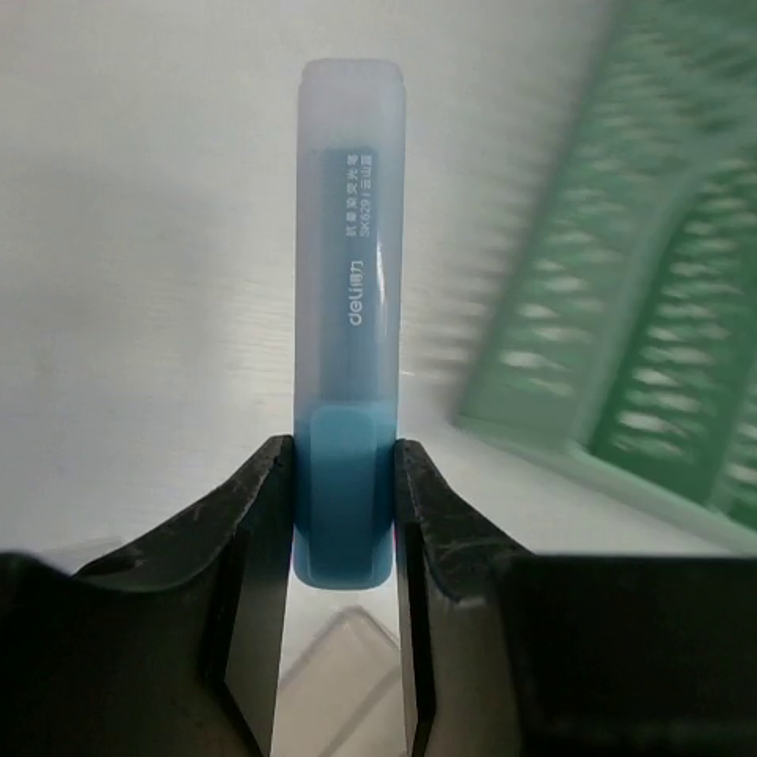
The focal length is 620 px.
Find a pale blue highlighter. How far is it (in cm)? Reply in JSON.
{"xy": [350, 237], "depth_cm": 12.8}
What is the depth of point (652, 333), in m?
0.349
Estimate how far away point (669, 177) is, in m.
0.347
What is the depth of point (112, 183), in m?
0.250
